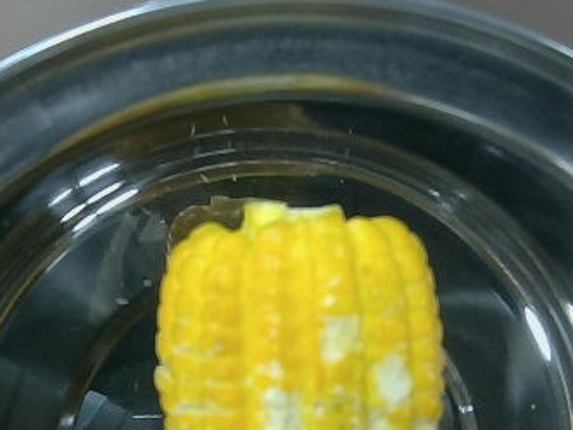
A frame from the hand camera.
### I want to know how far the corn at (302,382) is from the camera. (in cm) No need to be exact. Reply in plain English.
About 12 cm.

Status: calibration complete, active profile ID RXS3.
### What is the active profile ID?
The active profile ID is RXS3.

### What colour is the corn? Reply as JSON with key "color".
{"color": "yellow"}

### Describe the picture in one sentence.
A piece of yellow corn with some whitish patches sits in a shiny, round metal container.

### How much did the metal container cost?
I can't tell its price from a photo.

